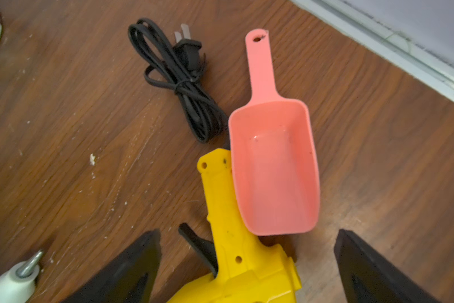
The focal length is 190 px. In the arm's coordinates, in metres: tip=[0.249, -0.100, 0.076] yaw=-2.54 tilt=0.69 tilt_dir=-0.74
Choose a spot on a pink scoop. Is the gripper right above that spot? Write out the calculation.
Pink scoop: pixel (274, 169)
Spot straight below the gripper: (258, 226)
Error right in the picture ≈ 0.011 m
Error up in the picture ≈ 0.036 m
Picture right, in the arm's axes = (cos(yaw), sin(yaw)) = (cos(-2.54), sin(-2.54)) = (-0.824, -0.566)
Picture up, in the arm's axes = (-sin(yaw), cos(yaw)) = (0.566, -0.824)
Move = error right · picture right + error up · picture up = 0.011 · (-0.824, -0.566) + 0.036 · (0.566, -0.824) = (0.011, -0.036) m
Goal = tip + move = (0.249, -0.100) + (0.011, -0.036) = (0.260, -0.136) m
Length of the move = √(0.011² + (-0.036)²) = 0.038 m
Lined up (within 0.02 m)? 0.038 ≥ 0.02, so no
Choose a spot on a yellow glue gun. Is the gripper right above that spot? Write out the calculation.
Yellow glue gun: pixel (224, 213)
Spot straight below the gripper: (258, 226)
Error right in the picture ≈ -0.024 m
Error up in the picture ≈ 0.007 m
Picture right, in the arm's axes = (cos(yaw), sin(yaw)) = (cos(-2.54), sin(-2.54)) = (-0.824, -0.566)
Picture up, in the arm's axes = (-sin(yaw), cos(yaw)) = (0.566, -0.824)
Move = error right · picture right + error up · picture up = -0.024 · (-0.824, -0.566) + 0.007 · (0.566, -0.824) = (0.024, 0.008) m
Goal = tip + move = (0.249, -0.100) + (0.024, 0.008) = (0.273, -0.092) m
Length of the move = √(0.024² + 0.008²) = 0.025 m
Lined up (within 0.02 m)? 0.025 ≥ 0.02, so no
